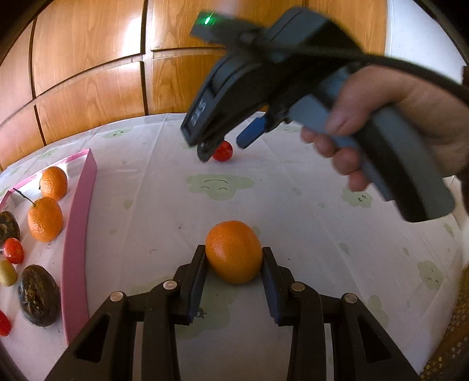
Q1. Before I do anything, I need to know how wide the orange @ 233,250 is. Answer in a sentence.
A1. It measures about 1.3 inches.

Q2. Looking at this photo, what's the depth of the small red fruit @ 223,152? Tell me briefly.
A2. About 8.2 inches from the camera.

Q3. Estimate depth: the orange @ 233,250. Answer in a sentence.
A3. It's about 3.8 inches away.

